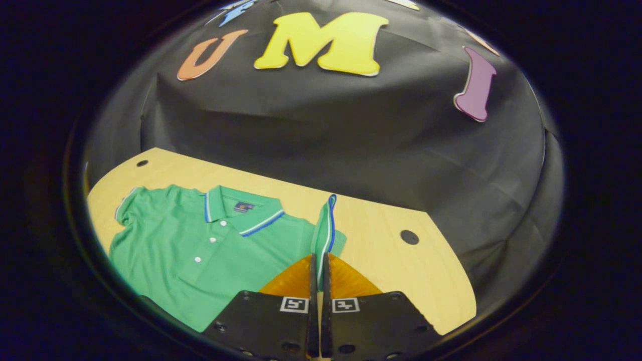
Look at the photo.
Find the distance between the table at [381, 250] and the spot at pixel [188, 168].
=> It's about 22.4 inches.
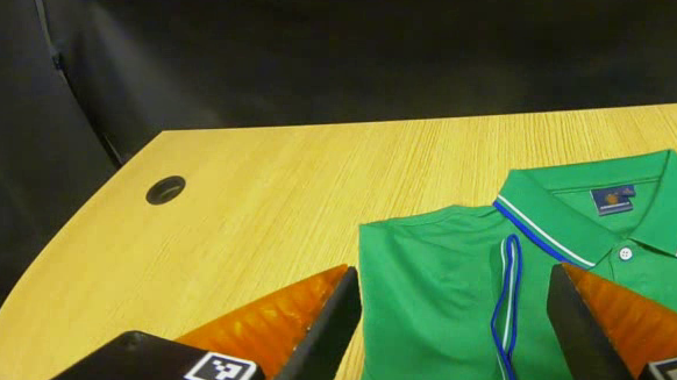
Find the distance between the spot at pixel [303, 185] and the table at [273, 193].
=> It's about 1.2 inches.
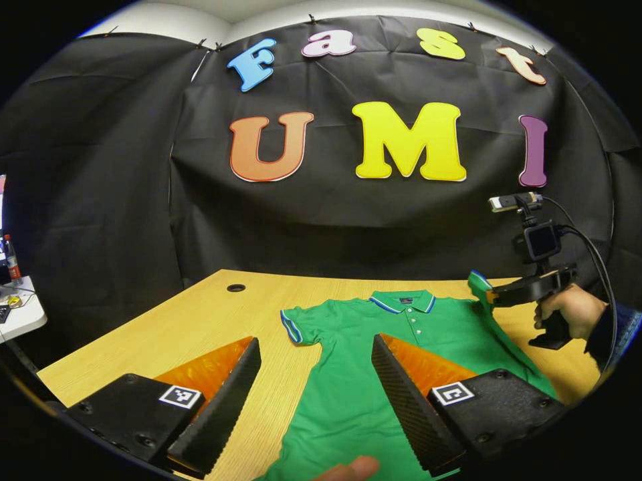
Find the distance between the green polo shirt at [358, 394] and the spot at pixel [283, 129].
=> It's about 30.3 inches.
